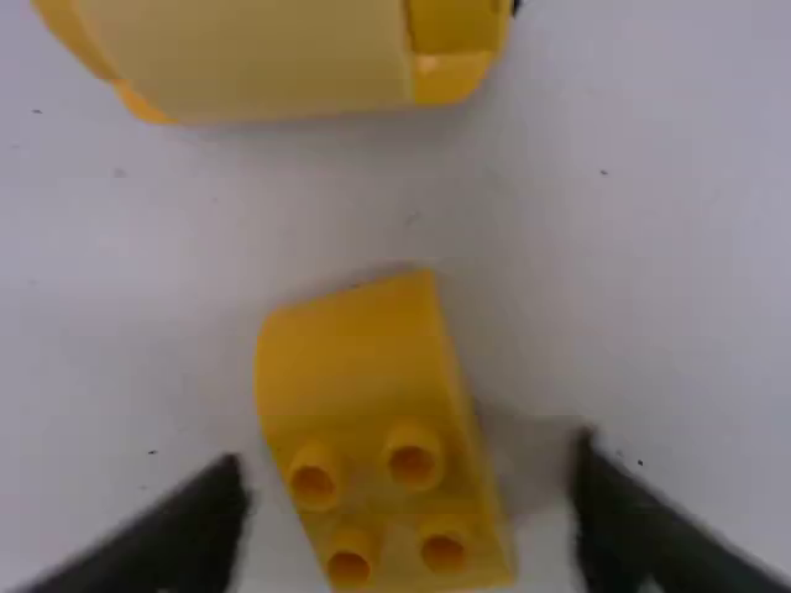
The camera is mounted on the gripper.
> How far across, left or right, is the yellow block at pixel x=368, y=423 from the jaws?
Left by 0.6 cm
